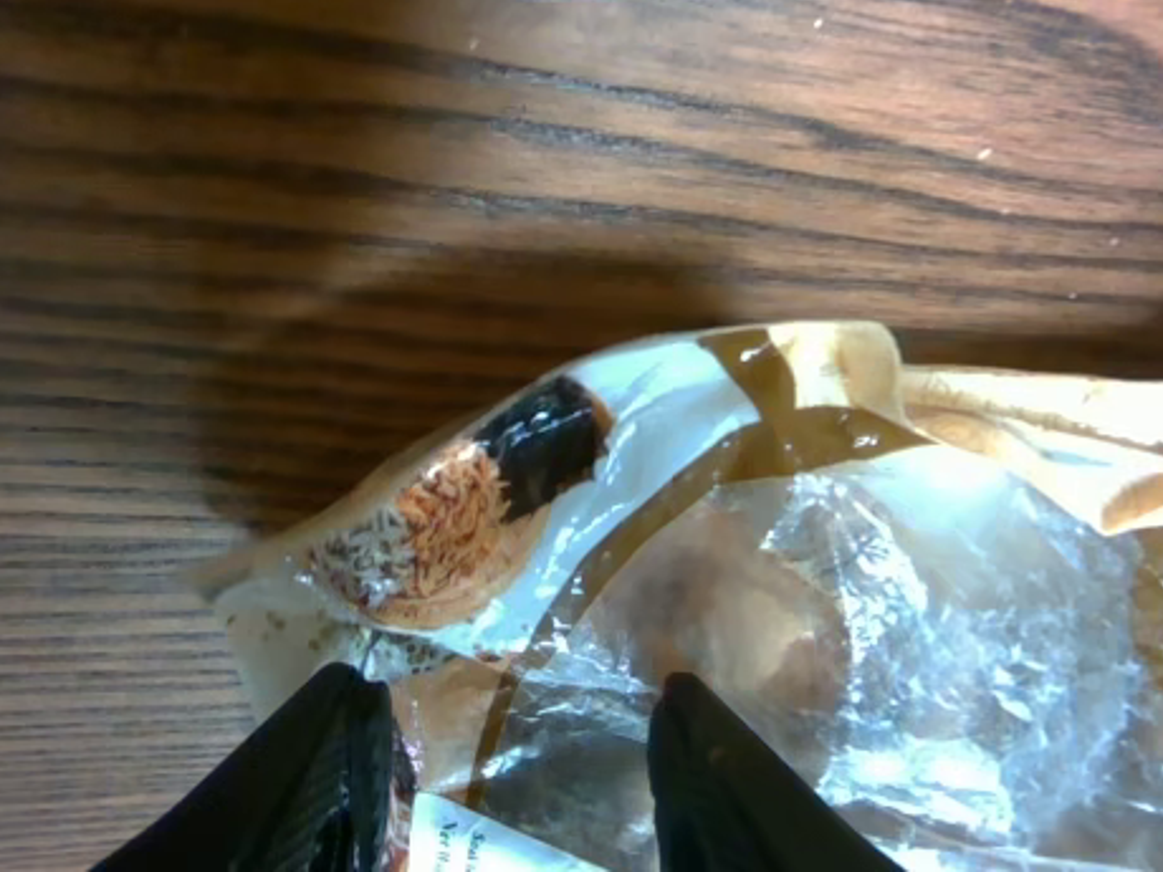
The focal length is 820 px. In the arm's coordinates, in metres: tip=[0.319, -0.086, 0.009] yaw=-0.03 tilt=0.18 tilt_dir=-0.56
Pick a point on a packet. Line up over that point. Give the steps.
Packet: pixel (969, 564)
Spot straight below the gripper: (505, 701)
Gap right in the image: about 0.060 m
Gap up in the image: about 0.010 m
Image right, in the arm's axes = (cos(yaw), sin(yaw)) = (cos(-0.03), sin(-0.03)) = (1.000, -0.030)
Image up, in the arm's axes = (-sin(yaw), cos(yaw)) = (0.030, 1.000)
Move = gap right * image right + gap up * image up = 0.060 * (1.000, -0.030) + 0.010 * (0.030, 1.000) = (0.060, 0.008) m
Target = tip + move = (0.319, -0.086) + (0.060, 0.008) = (0.379, -0.078) m
Distance to move = sqrt(0.060^2 + 0.008^2) = 0.061 m
Already lined up (within 0.02 m)? 0.061 >= 0.02, so no
